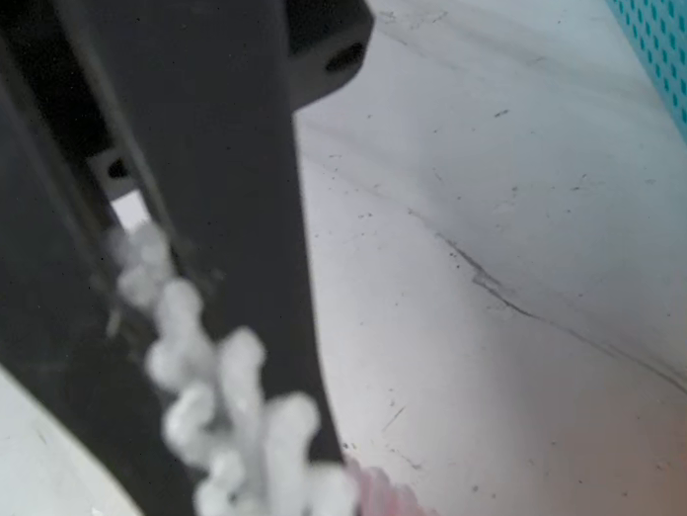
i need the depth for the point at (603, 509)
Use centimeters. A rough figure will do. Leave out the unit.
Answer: 21
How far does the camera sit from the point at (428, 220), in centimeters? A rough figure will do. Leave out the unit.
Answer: 31
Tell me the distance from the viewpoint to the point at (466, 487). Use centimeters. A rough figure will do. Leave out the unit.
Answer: 22
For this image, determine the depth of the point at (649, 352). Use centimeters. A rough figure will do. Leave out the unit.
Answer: 25
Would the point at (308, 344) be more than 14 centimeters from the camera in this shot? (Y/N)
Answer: N
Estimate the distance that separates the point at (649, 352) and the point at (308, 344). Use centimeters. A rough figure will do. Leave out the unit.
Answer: 21
